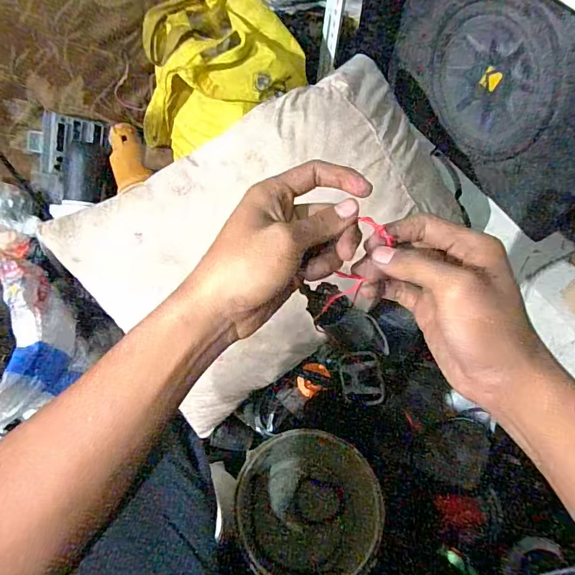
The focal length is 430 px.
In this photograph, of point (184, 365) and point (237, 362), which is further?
point (237, 362)

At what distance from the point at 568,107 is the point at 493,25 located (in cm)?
17.2

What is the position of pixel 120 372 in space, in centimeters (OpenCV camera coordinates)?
(-10.3, 5.2, 26.4)

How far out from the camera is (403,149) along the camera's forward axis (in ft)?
2.087

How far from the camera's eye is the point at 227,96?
62.5 cm

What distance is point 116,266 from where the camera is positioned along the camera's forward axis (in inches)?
23.58

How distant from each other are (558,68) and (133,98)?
0.709 m

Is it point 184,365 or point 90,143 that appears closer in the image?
point 184,365

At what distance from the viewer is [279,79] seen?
644mm

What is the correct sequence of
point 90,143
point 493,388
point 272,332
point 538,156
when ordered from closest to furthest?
point 493,388
point 272,332
point 538,156
point 90,143

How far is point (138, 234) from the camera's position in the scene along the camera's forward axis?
59.0 cm

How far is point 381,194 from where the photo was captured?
58.8cm

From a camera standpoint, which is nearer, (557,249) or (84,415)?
(84,415)

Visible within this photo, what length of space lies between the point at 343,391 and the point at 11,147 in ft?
2.386

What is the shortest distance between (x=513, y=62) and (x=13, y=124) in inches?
32.69

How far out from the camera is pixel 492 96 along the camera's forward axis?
0.717 m

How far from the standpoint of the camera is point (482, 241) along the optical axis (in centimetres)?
27.3

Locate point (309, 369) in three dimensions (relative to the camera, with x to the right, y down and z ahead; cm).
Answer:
(3.9, 14.3, 75.2)

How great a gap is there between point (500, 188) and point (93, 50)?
754mm

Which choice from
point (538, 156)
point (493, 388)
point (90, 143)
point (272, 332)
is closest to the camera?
point (493, 388)

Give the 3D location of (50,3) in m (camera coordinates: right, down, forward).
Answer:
(-0.366, -0.438, 0.663)

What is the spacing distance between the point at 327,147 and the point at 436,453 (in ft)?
1.609

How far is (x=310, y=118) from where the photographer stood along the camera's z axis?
1.974 ft
